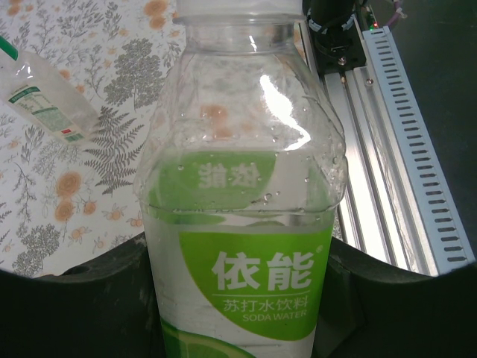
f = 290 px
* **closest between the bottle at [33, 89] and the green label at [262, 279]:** The green label.
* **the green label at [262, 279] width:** 1.3 inches.
